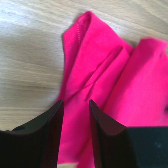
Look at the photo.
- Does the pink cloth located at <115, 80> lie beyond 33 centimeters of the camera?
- no
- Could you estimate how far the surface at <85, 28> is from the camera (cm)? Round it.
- 16 centimeters
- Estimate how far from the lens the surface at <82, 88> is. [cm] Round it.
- 19 centimeters
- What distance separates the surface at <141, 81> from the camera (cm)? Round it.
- 21 centimeters
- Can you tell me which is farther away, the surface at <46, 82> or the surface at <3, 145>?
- the surface at <46, 82>
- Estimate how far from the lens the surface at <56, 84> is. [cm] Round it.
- 18 centimeters
